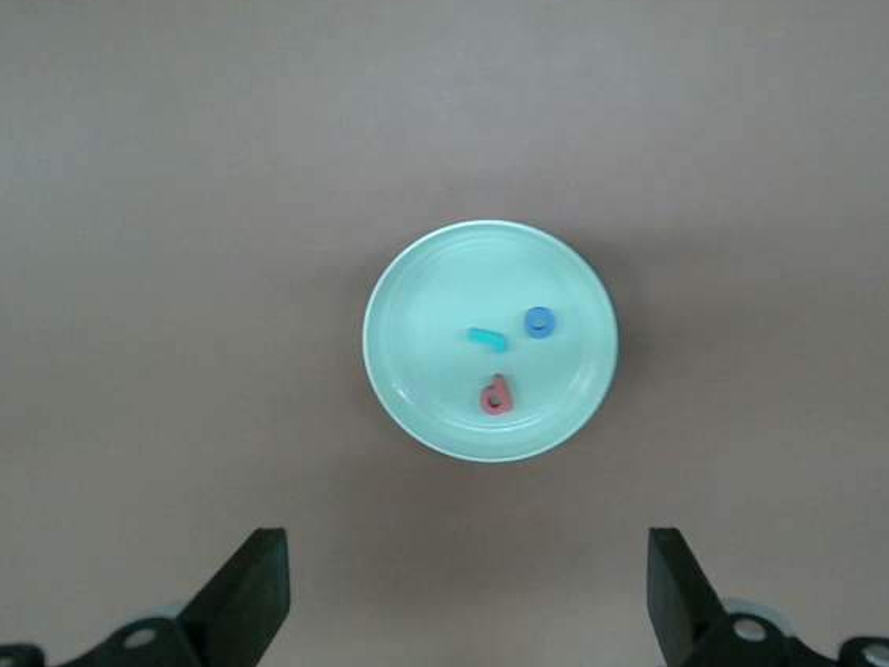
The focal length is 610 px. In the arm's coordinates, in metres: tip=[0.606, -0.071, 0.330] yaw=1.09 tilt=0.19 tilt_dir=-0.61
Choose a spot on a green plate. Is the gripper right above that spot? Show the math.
Green plate: at (477, 276)
Going straight down, the gripper lands at: (504, 275)
Offset right in the image ≈ -0.021 m
Offset up in the image ≈ 0.000 m
Image right, in the arm's axes = (cos(yaw), sin(yaw)) = (cos(1.09), sin(1.09)) = (0.462, 0.887)
Image up, in the arm's axes = (-sin(yaw), cos(yaw)) = (-0.887, 0.462)
Move = offset right × image right + offset up × image up = -0.021 × (0.462, 0.887) + 0.000 × (-0.887, 0.462) = (-0.010, -0.019) m
Target = tip + move = (0.606, -0.071) + (-0.010, -0.019) = (0.596, -0.090) m
Distance to move = √((-0.010)² + (-0.019)²) = 0.021 m
Lined up (within 0.02 m)? 0.021 ≥ 0.02, so no
